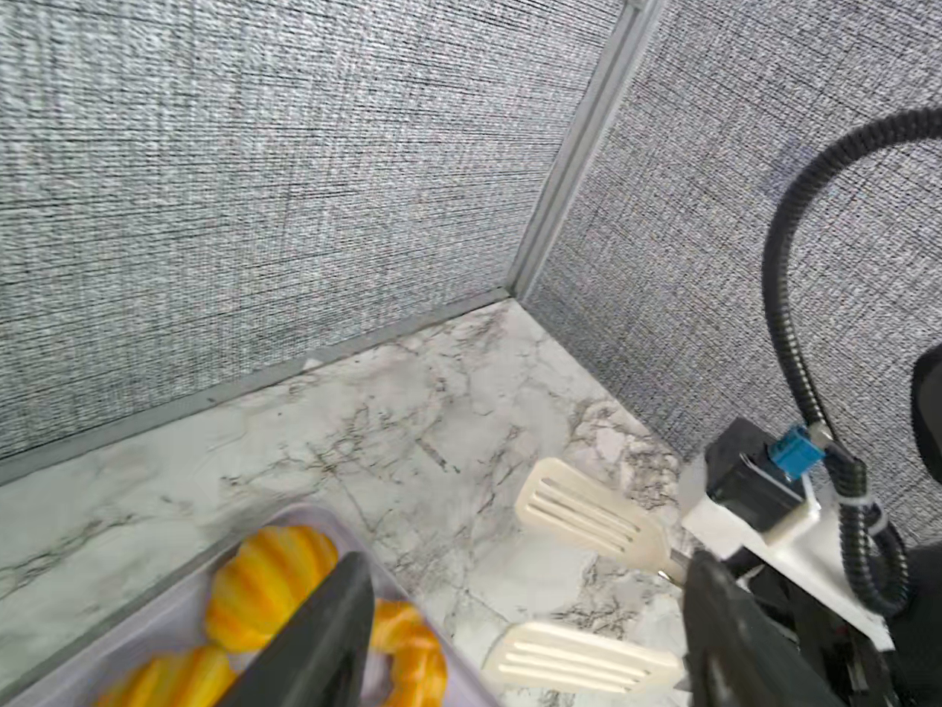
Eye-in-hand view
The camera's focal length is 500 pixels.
pointing at the lilac tray near (49,702): required horizontal and vertical move Answer: 27.1 centimeters to the left; 23.8 centimeters down
